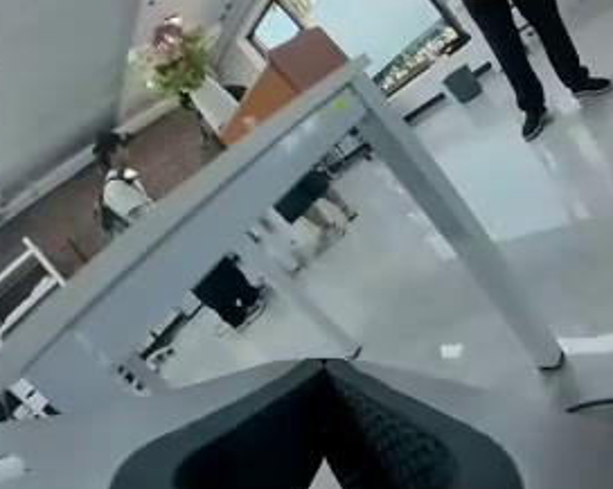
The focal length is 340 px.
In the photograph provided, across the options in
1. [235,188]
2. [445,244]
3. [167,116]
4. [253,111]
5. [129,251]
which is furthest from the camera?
[167,116]

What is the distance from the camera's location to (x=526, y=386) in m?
0.67

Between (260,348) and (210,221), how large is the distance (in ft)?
6.18

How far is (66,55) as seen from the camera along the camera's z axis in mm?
2601

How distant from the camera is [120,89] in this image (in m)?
3.75

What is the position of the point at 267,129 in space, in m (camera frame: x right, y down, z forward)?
(-0.044, -0.124, 0.356)

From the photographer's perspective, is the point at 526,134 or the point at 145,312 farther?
the point at 526,134

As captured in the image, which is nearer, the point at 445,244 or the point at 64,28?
the point at 445,244

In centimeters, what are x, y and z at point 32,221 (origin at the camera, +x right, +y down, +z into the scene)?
(-340.5, -17.1, 366.3)

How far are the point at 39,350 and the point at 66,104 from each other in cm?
427.6

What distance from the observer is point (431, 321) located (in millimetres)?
1101

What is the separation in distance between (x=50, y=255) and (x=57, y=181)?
937mm

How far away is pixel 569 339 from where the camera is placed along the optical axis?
0.66 metres

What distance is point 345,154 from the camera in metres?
4.98

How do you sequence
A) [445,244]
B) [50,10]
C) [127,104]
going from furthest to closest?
[127,104], [50,10], [445,244]

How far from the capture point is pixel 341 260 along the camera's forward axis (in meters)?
2.19

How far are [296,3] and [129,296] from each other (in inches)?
196.86

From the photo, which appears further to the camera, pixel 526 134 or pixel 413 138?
pixel 526 134

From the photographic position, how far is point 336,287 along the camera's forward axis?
1.90m

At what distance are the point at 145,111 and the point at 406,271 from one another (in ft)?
15.45

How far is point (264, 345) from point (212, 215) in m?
1.85

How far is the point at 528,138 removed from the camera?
1.46 metres

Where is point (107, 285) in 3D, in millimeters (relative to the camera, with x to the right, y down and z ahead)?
(-156, 35, 253)
